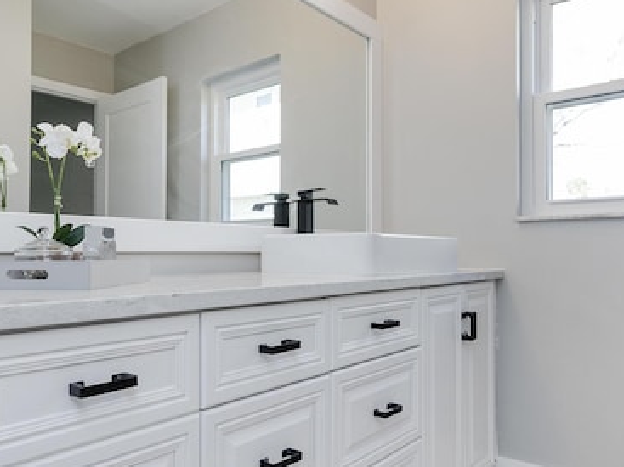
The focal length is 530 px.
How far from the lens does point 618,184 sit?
6.52 ft

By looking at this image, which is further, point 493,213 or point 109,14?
point 493,213

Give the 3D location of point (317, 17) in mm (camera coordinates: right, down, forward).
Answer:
(13, -842, 2121)

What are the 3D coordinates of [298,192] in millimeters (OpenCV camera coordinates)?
(-54, -146, 1934)

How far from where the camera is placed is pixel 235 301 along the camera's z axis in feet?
3.13

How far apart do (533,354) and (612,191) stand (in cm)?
65

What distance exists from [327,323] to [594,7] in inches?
66.4

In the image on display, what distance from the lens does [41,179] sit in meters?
1.22

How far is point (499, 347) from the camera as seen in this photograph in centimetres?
213

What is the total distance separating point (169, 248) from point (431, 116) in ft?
4.37

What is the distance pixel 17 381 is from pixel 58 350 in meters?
0.06

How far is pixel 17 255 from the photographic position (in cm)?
95

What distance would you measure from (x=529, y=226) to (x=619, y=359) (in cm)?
54

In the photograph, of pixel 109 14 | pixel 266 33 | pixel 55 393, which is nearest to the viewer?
pixel 55 393

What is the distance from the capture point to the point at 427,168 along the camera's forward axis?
2.33 meters

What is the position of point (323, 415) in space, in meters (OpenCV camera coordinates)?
(0.02, 0.40, 1.18)

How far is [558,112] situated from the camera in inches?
83.8

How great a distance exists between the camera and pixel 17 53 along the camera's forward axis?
3.97 feet

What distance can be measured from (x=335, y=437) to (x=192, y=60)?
3.83 ft

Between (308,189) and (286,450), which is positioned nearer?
(286,450)

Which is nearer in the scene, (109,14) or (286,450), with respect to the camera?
(286,450)

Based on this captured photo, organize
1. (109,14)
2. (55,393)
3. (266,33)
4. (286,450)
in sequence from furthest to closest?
1. (266,33)
2. (109,14)
3. (286,450)
4. (55,393)

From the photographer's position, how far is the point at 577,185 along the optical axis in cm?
207
